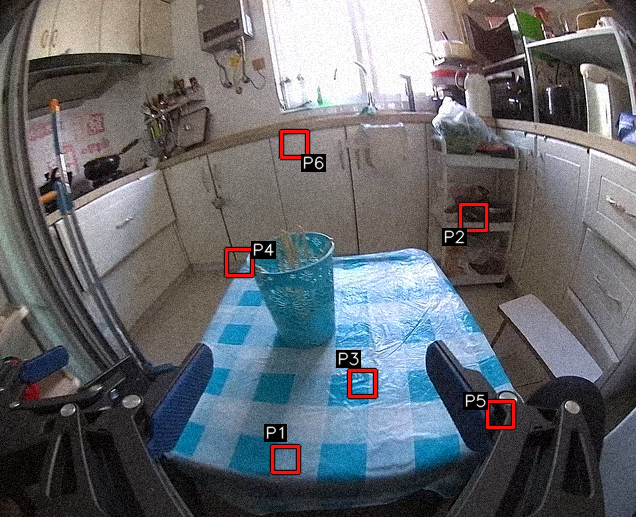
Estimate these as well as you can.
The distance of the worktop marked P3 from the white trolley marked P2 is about 91 centimeters.
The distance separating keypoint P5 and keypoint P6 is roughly 127 centimeters.
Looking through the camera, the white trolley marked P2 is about 94 centimeters away.
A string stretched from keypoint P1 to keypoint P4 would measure 141 centimeters.
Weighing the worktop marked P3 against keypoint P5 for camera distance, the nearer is keypoint P5.
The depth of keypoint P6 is 117 centimeters.
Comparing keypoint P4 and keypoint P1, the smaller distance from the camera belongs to keypoint P1.
